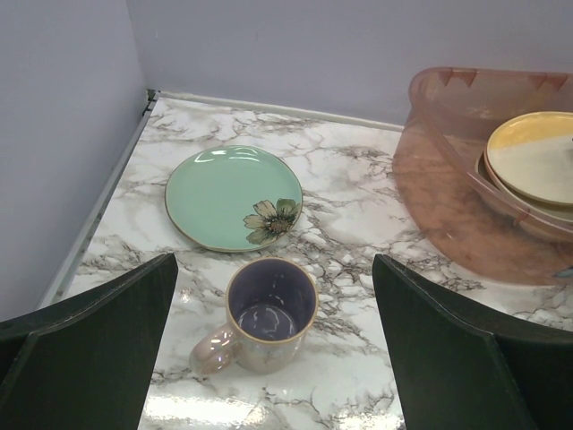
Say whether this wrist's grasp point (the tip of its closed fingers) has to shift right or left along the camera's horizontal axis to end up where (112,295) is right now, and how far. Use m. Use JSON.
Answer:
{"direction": "left", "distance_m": 0.044}

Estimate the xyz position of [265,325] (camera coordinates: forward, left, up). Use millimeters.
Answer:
(394, 26, -119)

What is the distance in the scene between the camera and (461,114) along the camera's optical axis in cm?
60.4

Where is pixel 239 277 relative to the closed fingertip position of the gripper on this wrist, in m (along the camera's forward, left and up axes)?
(0.186, 0.041, -0.037)

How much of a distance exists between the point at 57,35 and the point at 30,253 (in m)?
0.258

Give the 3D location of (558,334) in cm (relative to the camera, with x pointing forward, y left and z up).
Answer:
(6.8, -5.3, -2.3)

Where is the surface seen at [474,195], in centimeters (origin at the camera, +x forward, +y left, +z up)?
(41.4, -22.1, 2.8)

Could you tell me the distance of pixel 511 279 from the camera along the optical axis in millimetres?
484

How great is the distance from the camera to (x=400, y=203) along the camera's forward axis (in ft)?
1.882

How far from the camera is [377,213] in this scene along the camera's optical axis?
55.4 centimetres

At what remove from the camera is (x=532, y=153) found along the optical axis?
598 millimetres

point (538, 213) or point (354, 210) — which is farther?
point (354, 210)

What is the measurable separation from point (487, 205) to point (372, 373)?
235mm

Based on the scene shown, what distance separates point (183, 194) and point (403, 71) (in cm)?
43.7

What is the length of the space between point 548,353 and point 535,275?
0.511 meters

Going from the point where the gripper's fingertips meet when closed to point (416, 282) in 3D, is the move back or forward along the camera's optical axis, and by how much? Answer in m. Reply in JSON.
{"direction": "back", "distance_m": 0.041}

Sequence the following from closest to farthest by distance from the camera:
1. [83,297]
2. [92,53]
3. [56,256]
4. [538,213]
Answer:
[83,297] < [538,213] < [56,256] < [92,53]

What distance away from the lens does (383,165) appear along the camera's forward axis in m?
0.623

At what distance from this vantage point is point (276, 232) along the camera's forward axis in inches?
19.47

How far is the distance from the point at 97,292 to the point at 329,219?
0.449m

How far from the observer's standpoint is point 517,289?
50.1 cm

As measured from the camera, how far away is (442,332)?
8.3 centimetres

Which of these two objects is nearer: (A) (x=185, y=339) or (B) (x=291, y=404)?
(B) (x=291, y=404)

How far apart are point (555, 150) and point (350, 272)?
43.4 cm

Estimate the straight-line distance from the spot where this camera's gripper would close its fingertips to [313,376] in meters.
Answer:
0.297

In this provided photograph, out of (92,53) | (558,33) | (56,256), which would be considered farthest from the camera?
(558,33)

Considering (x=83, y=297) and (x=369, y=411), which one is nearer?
(x=83, y=297)
